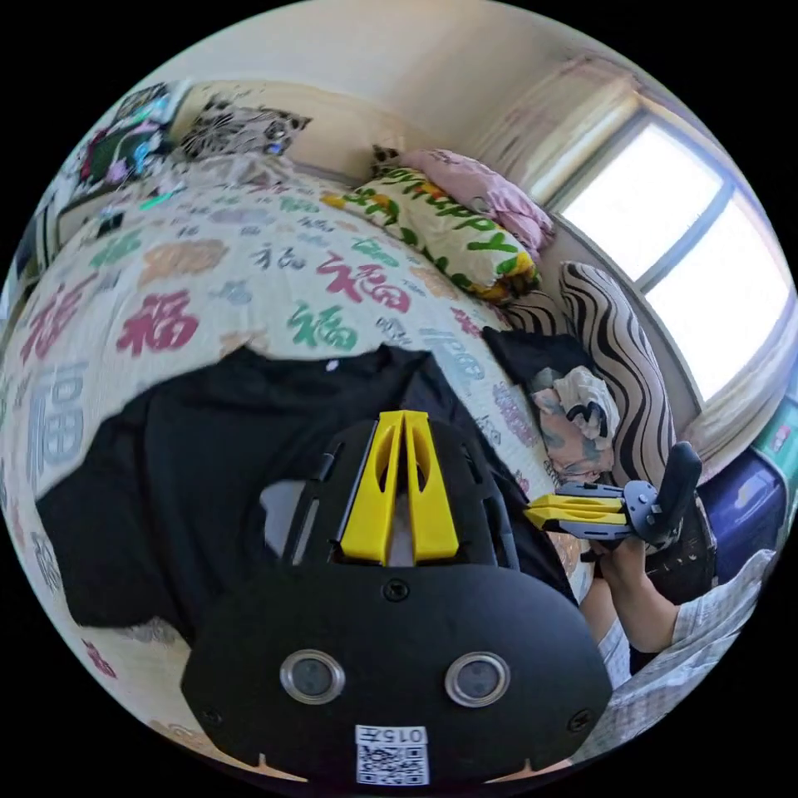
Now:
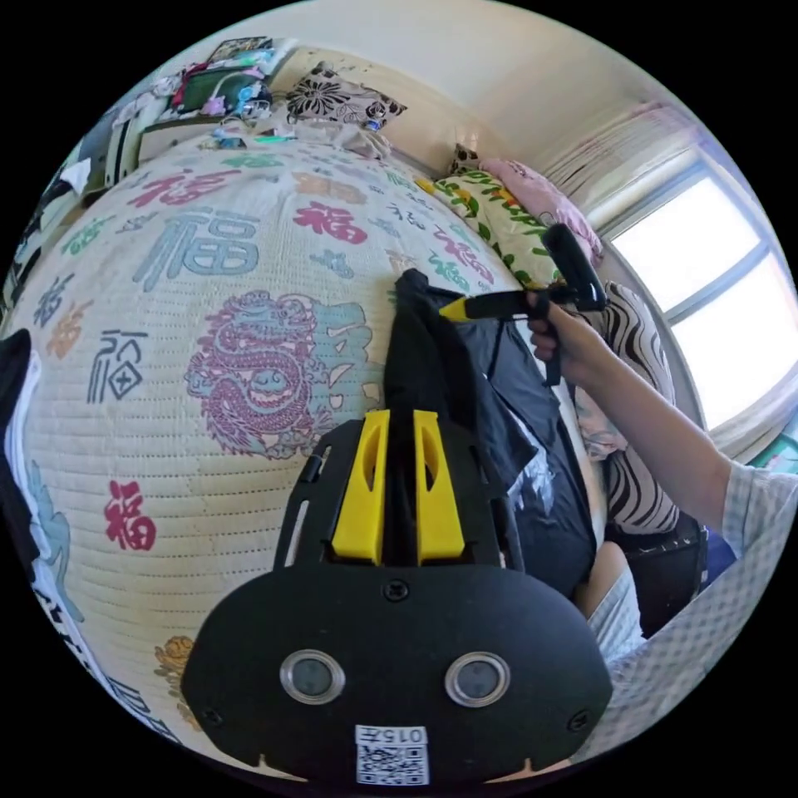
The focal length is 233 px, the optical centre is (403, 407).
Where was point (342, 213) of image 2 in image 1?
[177, 299]
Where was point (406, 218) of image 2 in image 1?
[278, 260]
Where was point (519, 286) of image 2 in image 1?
[458, 294]
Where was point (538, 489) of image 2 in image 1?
hidden
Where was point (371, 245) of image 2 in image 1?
[199, 340]
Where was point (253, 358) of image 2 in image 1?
out of view
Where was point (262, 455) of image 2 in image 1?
out of view
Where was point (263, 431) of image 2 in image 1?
out of view
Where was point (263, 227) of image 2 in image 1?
[88, 376]
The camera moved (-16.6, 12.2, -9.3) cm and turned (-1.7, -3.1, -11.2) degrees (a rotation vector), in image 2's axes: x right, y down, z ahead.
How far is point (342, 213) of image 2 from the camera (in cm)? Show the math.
Match in image 1: (177, 299)
Lens distortion: too large to triangulate
Estimated depth ≈ 31.6 cm
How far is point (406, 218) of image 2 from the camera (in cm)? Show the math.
Match in image 1: (278, 260)
Lens distortion: too large to triangulate
Estimated depth ≈ 44.5 cm
